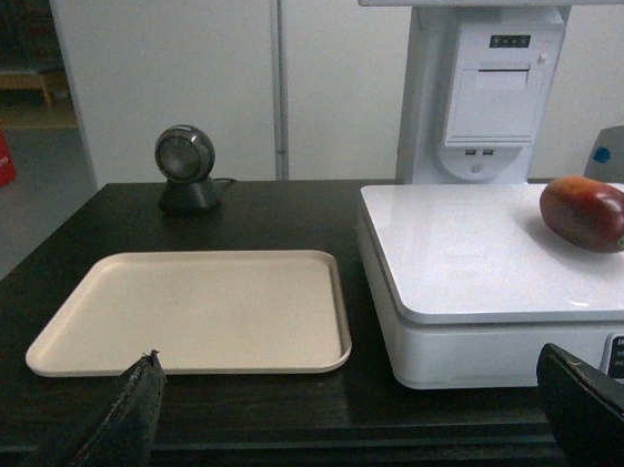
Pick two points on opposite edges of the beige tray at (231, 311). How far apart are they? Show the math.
Actual span ~ 30.1 cm
Edge pixels: (55, 315), (343, 310)
Span in the image = sqrt((343 - 55)**2 + (315 - 310)**2) = 288 px
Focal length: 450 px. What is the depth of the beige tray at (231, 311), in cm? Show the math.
Depth = focal length * actual span / span in the image = 450 * 30.1 / 288 = 47.0 cm
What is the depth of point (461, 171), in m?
0.63
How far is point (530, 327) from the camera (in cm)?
34.3
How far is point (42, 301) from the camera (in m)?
0.51
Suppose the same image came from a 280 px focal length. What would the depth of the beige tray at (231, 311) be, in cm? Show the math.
Depth = focal length * actual span / span in the image = 280 * 30.1 / 288 = 29.3 cm
